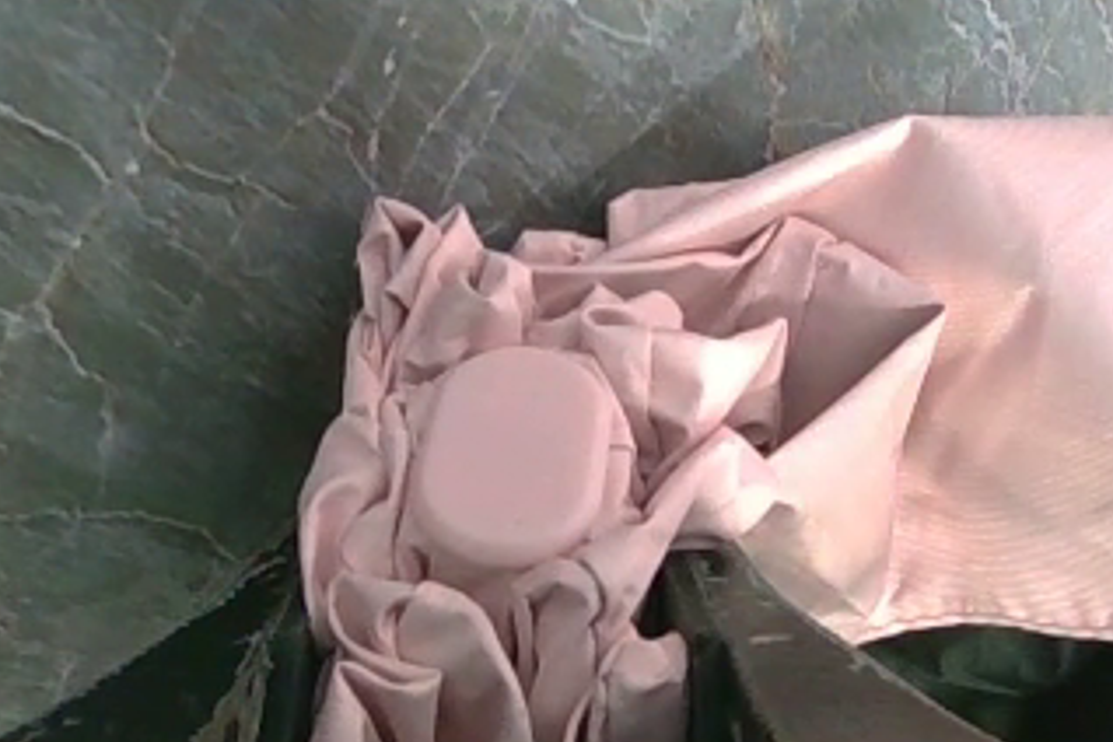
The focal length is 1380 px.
> Planning a pinch grasp on the round pink cap: how wide is it? Answer in centimeters.
1.5 centimeters
> How far do you reckon the round pink cap located at <509, 470> is from the pink fabric located at <967, 365>? Answer in centimeters.
5.2 centimeters
